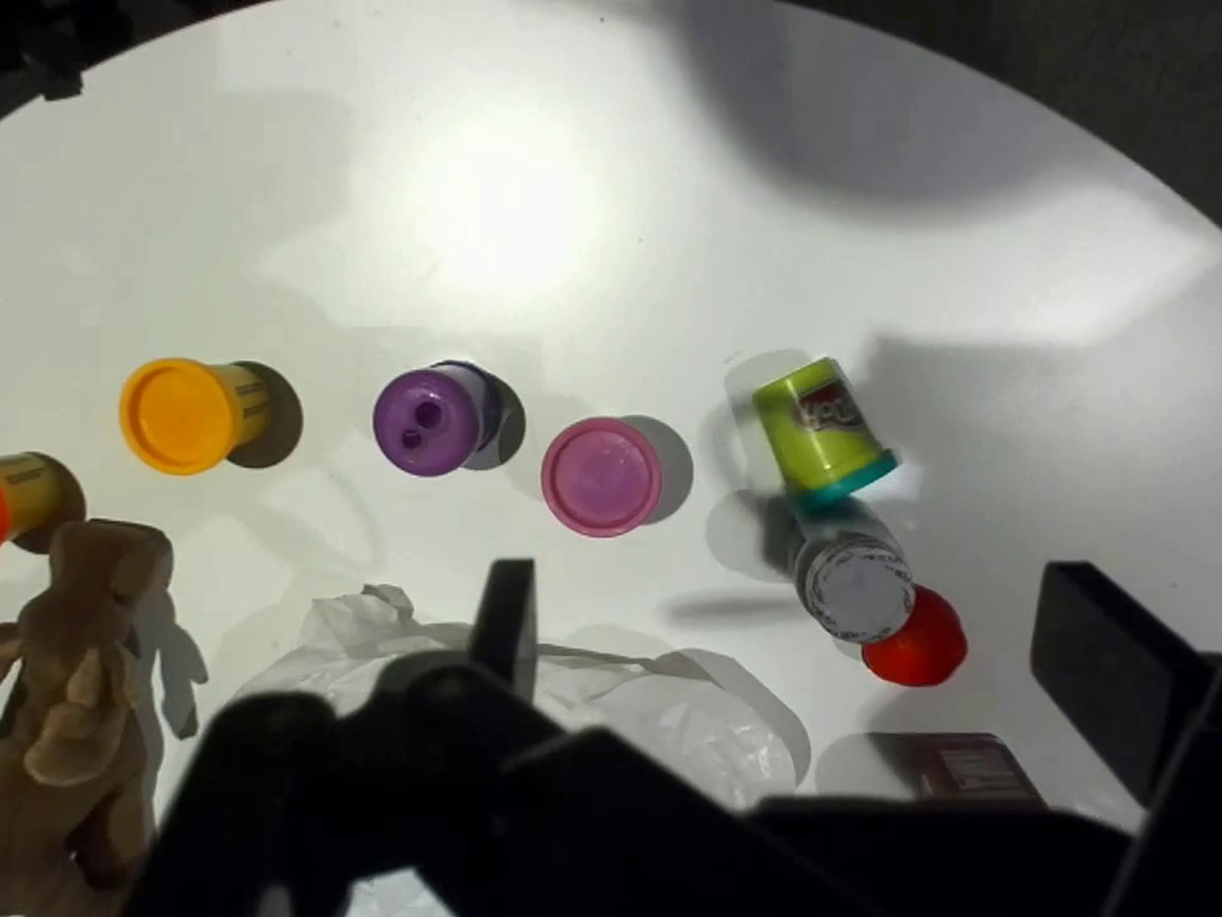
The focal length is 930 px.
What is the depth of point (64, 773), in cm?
39.9
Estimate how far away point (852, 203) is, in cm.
40.5
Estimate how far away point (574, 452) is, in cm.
38.7
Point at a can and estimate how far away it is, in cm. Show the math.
Position in the image: (833, 456)
Edges: (775, 456), (860, 413)
Size in the image = √((860 - 775)² + (456 - 413)²) = 95 px
Physical size ≈ 4.0 cm
Distance from the camera = focal length × physical size / size in the image = 930 × 4.0 / 95 = 39.2 cm
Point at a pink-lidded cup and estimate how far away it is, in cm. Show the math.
Position in the image: (601, 462)
Edges: (541, 476), (662, 476)
Size in the image = 662 - 541 = 121 px
Physical size ≈ 5.0 cm
Distance from the camera = focal length × physical size / size in the image = 930 × 5.0 / 121 = 38.4 cm
